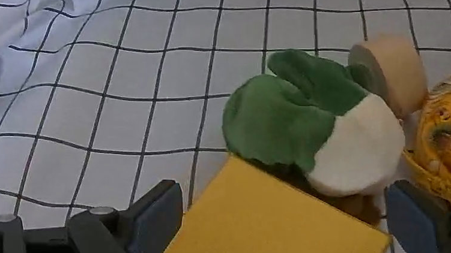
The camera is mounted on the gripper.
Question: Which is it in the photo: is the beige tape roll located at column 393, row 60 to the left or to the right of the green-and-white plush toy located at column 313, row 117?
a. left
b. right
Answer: b

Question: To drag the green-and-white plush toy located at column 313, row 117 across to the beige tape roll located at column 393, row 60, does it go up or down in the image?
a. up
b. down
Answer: a

